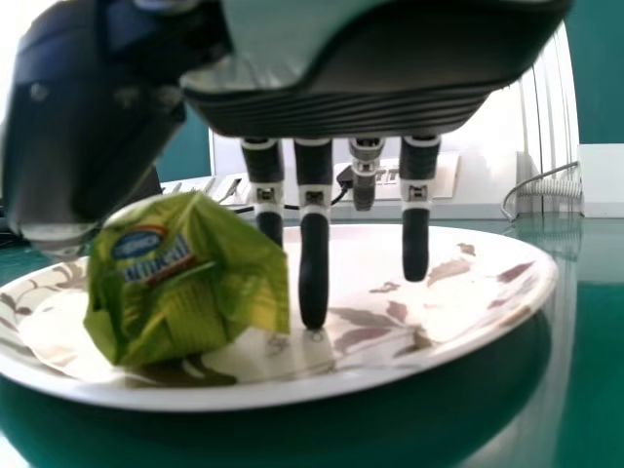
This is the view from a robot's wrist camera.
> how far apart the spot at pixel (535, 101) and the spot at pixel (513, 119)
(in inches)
1.8 inches
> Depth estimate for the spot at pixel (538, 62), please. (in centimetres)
47.4 centimetres
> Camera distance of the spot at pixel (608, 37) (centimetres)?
40.0 centimetres
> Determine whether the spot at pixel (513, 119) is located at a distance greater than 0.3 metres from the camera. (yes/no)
yes
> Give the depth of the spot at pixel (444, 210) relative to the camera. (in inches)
18.6 inches
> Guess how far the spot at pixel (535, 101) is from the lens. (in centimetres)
48.9 centimetres
